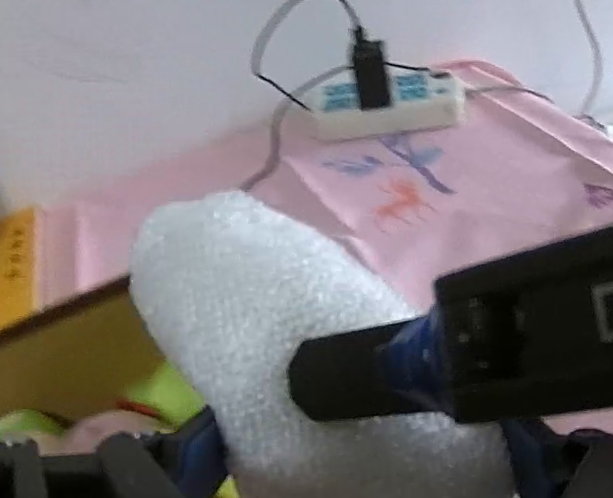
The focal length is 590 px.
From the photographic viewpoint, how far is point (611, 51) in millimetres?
842

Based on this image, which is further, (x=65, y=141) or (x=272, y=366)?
(x=65, y=141)

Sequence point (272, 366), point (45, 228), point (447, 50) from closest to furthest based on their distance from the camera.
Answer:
point (272, 366), point (45, 228), point (447, 50)

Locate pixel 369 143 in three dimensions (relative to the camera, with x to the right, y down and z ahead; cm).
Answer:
(6.7, -11.4, 62.6)

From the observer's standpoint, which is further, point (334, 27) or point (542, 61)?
point (542, 61)

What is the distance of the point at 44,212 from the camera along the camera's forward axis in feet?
2.108

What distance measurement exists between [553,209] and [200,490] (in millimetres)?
431

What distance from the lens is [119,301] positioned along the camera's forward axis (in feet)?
1.052

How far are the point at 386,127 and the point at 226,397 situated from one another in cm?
53.1

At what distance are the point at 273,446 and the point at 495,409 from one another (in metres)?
0.071

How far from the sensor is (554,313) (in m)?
0.061

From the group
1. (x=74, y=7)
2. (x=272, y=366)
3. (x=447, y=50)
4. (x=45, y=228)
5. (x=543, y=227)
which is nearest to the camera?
(x=272, y=366)

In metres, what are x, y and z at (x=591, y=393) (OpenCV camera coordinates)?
(0.030, 0.016, 0.056)

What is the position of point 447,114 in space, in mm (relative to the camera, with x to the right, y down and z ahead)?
(151, -147, 614)

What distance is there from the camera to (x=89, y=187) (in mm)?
661

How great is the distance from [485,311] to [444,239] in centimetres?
41.0

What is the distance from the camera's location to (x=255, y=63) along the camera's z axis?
66.2 centimetres

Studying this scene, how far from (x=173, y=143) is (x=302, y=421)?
0.595 m

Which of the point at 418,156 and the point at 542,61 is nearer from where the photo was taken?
the point at 418,156

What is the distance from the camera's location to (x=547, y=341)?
62 mm

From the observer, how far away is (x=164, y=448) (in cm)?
10.6

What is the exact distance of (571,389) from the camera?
58 millimetres

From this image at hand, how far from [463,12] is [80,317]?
634 mm
